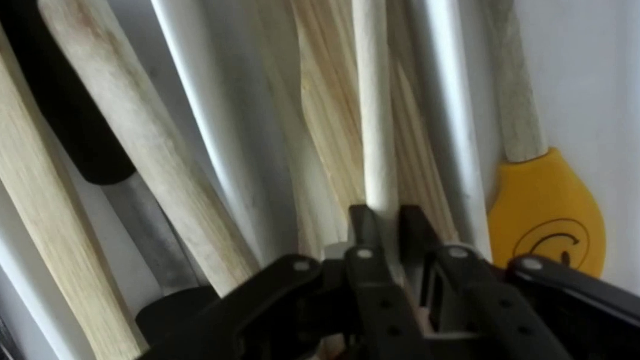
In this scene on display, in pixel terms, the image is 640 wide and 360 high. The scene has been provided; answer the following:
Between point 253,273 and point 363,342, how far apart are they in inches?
3.69

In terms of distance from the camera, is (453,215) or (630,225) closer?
(453,215)

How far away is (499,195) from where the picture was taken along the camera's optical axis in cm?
21.0

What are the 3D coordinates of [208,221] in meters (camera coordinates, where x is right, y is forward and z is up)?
(-0.043, 0.166, -0.016)

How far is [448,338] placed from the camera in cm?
9.6

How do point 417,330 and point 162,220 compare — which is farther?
point 162,220

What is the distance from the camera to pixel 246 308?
10.1 cm

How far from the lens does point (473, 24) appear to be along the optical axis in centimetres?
18.4

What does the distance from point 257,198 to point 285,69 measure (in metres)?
0.054

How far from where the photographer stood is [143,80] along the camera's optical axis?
157 millimetres

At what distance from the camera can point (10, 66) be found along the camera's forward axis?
0.490ft

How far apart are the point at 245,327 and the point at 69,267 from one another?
0.346 ft

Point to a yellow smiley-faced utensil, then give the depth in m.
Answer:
(546, 216), 0.212 m

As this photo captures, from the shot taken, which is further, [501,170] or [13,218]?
[501,170]

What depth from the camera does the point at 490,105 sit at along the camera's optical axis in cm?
19.9

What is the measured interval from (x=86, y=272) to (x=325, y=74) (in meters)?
0.118

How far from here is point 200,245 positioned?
16.9cm

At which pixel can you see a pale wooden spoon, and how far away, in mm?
(375,90), 153 mm

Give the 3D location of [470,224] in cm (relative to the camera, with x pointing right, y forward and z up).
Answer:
(6.1, 18.0, -1.8)
